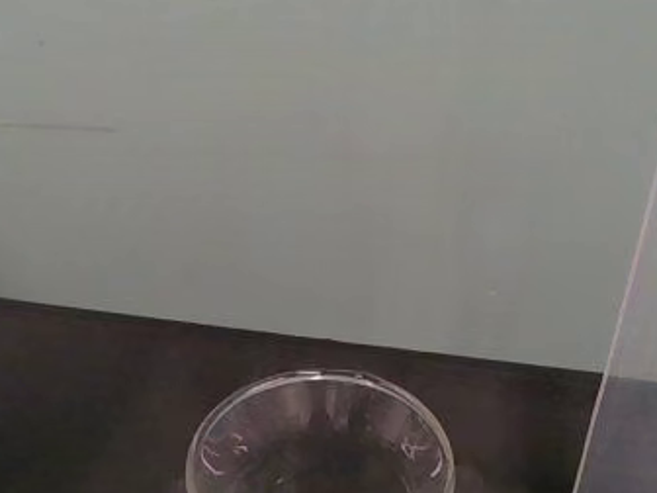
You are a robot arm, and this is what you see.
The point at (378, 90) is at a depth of 60.2 cm.
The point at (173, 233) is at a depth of 72.3 cm.
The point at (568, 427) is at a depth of 33.5 cm.
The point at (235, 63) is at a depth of 61.2 cm.
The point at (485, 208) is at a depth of 64.5 cm.
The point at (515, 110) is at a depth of 58.9 cm.
